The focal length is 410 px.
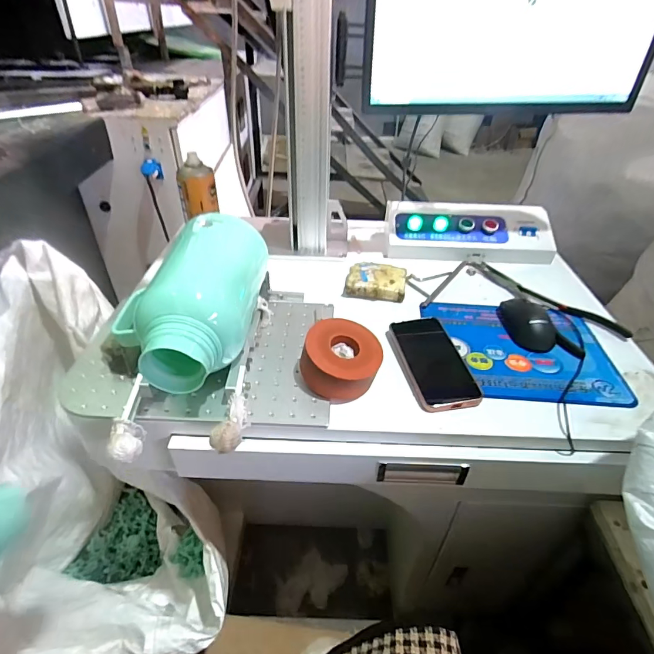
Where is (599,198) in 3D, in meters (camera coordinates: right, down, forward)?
(0.661, -0.311, 1.002)

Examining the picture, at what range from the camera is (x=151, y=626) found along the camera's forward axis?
0.568 m

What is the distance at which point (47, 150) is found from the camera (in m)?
1.012

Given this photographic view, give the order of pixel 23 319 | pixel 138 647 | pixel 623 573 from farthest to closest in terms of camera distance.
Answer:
pixel 23 319
pixel 138 647
pixel 623 573

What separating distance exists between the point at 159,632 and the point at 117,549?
1.186ft

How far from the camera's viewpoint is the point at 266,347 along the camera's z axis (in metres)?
0.582

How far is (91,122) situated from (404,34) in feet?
3.036

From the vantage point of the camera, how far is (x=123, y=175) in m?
1.255

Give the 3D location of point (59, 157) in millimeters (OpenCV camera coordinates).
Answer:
(-679, -430, 1050)

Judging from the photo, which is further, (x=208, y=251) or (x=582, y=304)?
(x=582, y=304)

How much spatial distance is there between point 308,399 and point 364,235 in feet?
1.555

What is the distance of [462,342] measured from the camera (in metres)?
0.600

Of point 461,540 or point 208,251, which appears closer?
point 208,251

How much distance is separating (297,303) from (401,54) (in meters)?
0.995

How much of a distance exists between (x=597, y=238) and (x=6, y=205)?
4.727ft

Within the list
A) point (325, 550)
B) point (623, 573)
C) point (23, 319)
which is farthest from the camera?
point (325, 550)

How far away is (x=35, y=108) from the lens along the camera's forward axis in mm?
1120

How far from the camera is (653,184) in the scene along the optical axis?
0.904 metres

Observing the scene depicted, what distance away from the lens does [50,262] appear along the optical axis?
851 millimetres

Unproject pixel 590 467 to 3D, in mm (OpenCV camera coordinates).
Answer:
(306, 163, 481)

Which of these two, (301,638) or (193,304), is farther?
(301,638)

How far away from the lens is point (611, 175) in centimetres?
95.3

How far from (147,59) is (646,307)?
258.0cm
